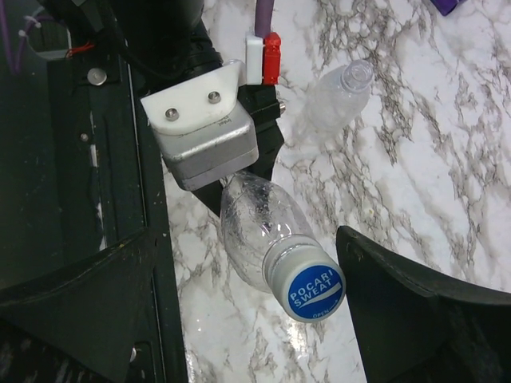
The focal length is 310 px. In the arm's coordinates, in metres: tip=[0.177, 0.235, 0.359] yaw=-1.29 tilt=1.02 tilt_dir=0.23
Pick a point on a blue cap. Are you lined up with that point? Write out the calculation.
Blue cap: at (314, 289)
Going straight down, the gripper lands at: (243, 235)
Gap right in the picture ≈ 0.027 m
Gap up in the picture ≈ -0.022 m
Picture right, in the arm's axes = (cos(yaw), sin(yaw)) = (cos(-1.29), sin(-1.29)) = (0.277, -0.961)
Picture up, in the arm's axes = (-sin(yaw), cos(yaw)) = (0.961, 0.277)
Move = gap right × picture right + gap up × picture up = 0.027 × (0.277, -0.961) + (-0.022) × (0.961, 0.277) = (-0.014, -0.032) m
Target = tip + move = (0.177, 0.235) + (-0.014, -0.032) = (0.163, 0.203) m
Distance to move = √((-0.014)² + (-0.032)²) = 0.035 m
Lined up (within 0.02 m)? 0.035 ≥ 0.02, so no
